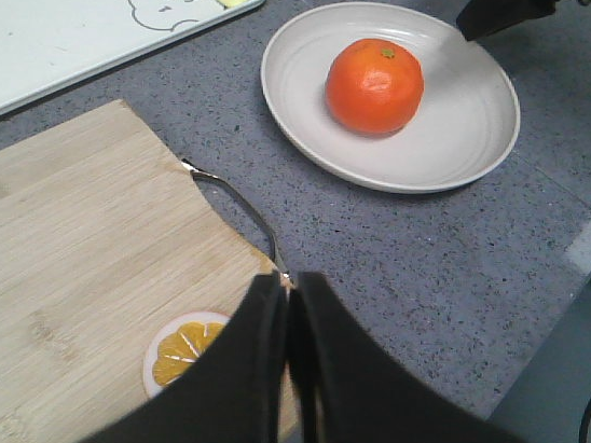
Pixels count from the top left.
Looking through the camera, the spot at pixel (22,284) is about 11 in away.
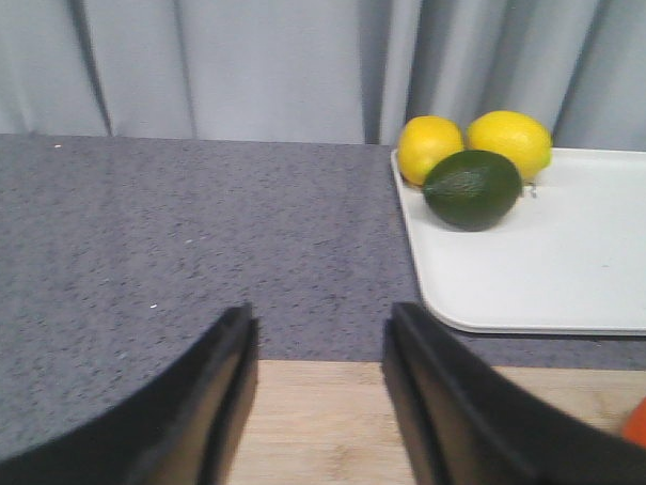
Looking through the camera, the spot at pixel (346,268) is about 17 in away.
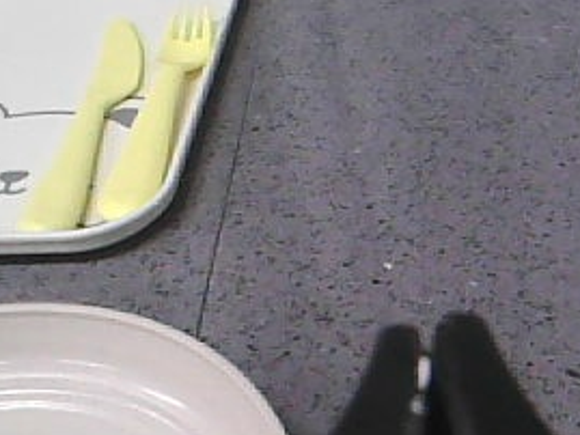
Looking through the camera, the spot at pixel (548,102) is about 18 in away.
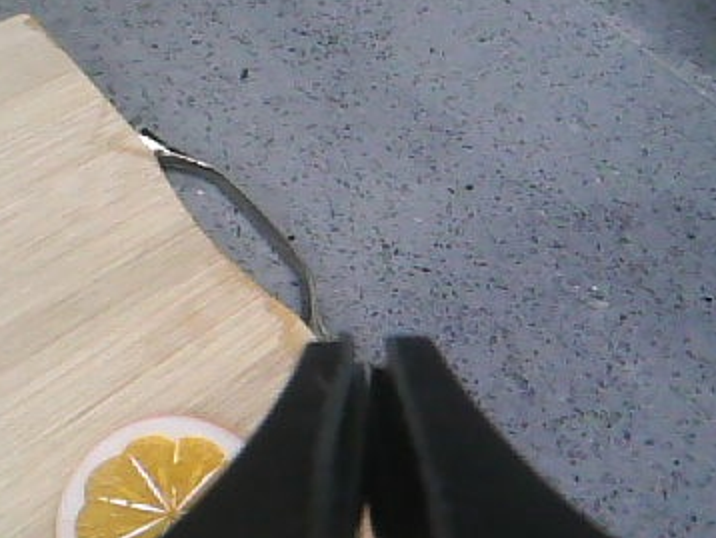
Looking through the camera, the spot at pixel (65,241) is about 12 in away.
